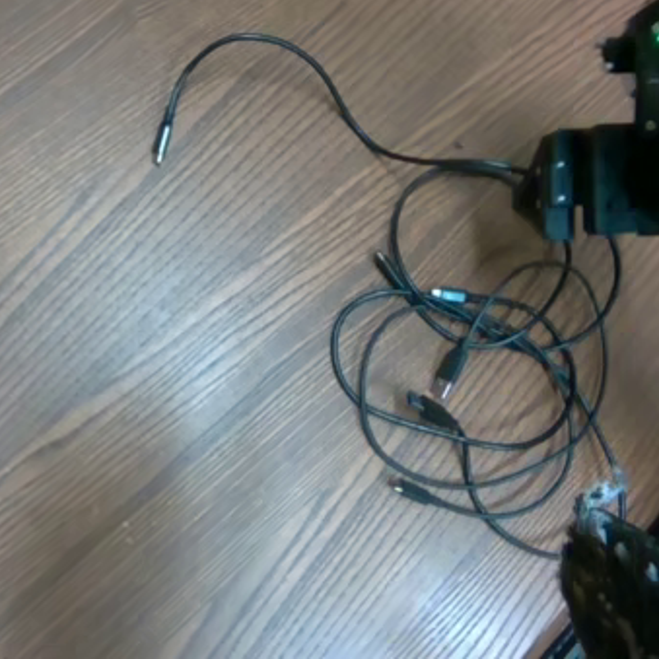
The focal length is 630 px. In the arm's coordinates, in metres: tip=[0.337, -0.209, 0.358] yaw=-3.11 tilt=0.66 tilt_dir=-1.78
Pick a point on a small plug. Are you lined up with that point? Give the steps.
Small plug: at (166, 125)
Where the gripper would land if lowered straight down: (169, 448)
Offset right in the picture ≈ -0.011 m
Offset up in the picture ≈ 0.241 m
Picture right, in the arm's axes = (cos(yaw), sin(yaw)) = (cos(-3.11), sin(-3.11)) = (-1.000, -0.032)
Picture up, in the arm's axes = (-sin(yaw), cos(yaw)) = (0.032, -1.000)
Move = offset right * picture right + offset up * picture up = -0.011 * (-1.000, -0.032) + 0.241 * (0.032, -1.000) = (0.019, -0.241) m
Goal = tip + move = (0.337, -0.209) + (0.019, -0.241) = (0.356, -0.450) m
Length of the move = sqrt(0.019^2 + (-0.241)^2) = 0.242 m
Lined up (within 0.02 m)? 0.242 >= 0.02, so no
